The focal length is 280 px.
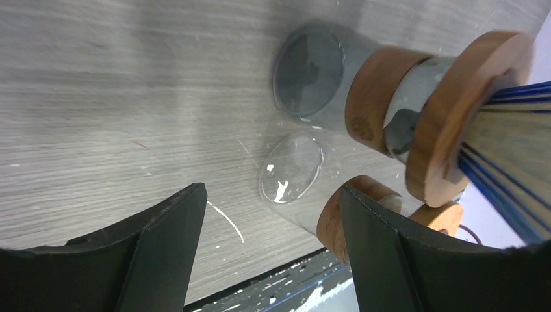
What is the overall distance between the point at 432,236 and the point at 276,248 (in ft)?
0.926

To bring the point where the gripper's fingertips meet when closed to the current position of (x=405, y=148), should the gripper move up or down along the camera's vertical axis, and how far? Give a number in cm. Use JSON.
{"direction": "up", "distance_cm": 2.3}

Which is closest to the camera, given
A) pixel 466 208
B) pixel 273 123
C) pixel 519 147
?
pixel 519 147

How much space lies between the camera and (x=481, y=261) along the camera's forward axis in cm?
4.7

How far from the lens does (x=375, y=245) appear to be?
3.81 inches

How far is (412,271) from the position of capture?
0.234ft

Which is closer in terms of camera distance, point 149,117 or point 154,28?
point 154,28

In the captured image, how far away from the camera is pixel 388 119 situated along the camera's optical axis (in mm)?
160

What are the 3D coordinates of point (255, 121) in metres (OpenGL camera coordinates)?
(-0.017, 0.031, -0.241)

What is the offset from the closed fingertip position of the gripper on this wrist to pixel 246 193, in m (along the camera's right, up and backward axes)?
(-0.025, -0.017, -0.123)

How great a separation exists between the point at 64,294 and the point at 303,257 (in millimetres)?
362

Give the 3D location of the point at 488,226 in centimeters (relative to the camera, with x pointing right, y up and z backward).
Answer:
(53.6, -17.3, -69.9)

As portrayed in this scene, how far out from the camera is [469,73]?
123mm

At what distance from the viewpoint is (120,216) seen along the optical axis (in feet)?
0.675

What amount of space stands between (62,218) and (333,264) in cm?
38.4

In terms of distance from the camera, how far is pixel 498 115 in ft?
0.426

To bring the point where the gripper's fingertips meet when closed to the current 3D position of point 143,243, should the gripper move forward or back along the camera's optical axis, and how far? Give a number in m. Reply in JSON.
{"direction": "back", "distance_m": 0.070}

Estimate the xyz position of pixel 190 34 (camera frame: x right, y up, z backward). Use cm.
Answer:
(-5.5, 7.9, -18.0)

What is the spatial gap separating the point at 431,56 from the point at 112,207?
0.756ft

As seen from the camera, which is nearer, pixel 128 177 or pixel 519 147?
pixel 519 147

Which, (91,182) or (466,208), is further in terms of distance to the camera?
(466,208)

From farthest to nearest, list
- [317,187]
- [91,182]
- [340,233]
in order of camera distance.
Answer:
[317,187] > [340,233] > [91,182]

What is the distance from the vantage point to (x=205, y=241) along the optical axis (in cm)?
26.7

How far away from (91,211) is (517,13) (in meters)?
0.653

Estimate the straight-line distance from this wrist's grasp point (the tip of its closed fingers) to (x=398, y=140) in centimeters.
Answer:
7.7

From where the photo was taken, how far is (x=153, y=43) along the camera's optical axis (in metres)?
0.170

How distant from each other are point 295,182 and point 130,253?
0.798 feet
